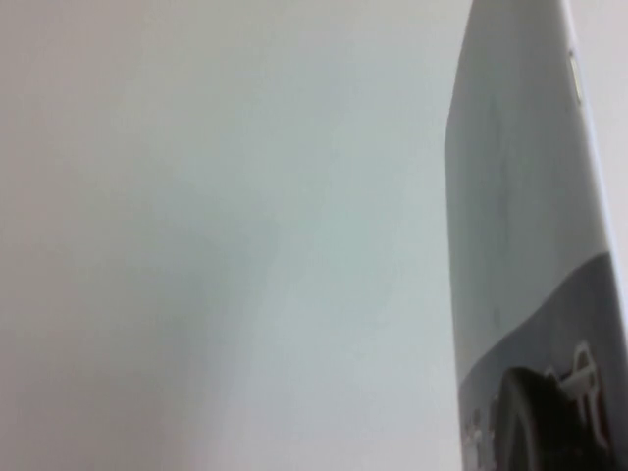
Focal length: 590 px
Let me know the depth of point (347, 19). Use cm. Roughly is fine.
Roughly 43 centimetres from the viewpoint.
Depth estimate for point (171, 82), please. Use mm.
About 418 millimetres.
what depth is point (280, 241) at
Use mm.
Around 388 millimetres.
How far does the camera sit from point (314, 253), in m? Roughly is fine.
Looks like 0.39 metres.
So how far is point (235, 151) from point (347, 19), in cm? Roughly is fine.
Around 13 centimetres.
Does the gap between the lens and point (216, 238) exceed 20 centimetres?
yes
